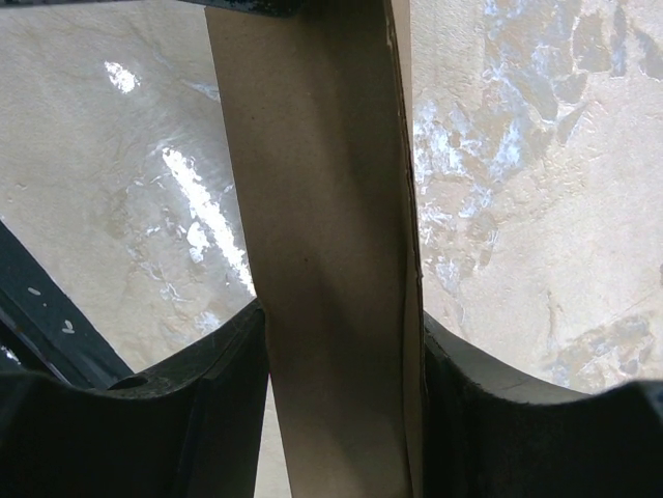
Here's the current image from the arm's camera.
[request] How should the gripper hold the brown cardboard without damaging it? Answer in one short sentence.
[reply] Grip it gently by its sides so the cardboard doesn't get crushed.
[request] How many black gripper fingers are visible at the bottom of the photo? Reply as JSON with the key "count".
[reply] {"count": 2}
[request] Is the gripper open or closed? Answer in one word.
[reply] Open
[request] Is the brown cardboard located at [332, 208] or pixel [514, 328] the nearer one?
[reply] The brown cardboard located at [332, 208].
